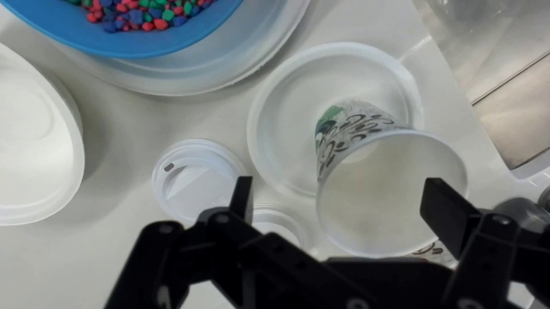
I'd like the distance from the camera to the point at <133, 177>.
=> 11.9 inches
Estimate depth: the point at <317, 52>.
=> 9.8 inches
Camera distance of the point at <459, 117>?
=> 11.2 inches
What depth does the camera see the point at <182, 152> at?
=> 11.2 inches
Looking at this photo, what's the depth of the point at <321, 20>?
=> 9.6 inches
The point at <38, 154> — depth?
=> 11.5 inches
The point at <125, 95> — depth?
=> 10.6 inches
